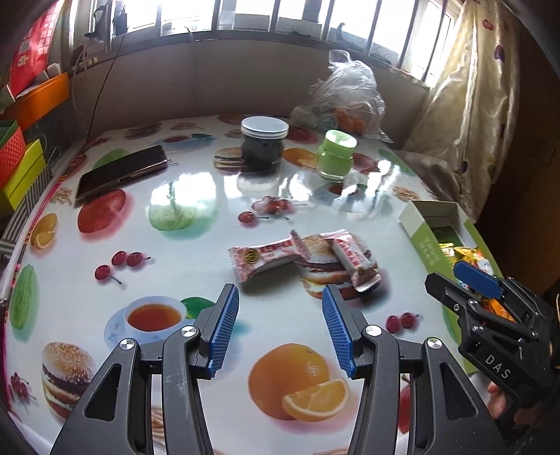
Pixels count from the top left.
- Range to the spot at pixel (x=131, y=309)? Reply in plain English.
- Roughly 6.0 inches.
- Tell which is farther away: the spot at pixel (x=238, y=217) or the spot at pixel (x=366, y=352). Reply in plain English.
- The spot at pixel (x=238, y=217) is deeper.
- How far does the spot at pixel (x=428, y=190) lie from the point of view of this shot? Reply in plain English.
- Looks like 14.4 inches.
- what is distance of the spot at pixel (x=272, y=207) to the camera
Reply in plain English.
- Somewhere near 10.1 inches.
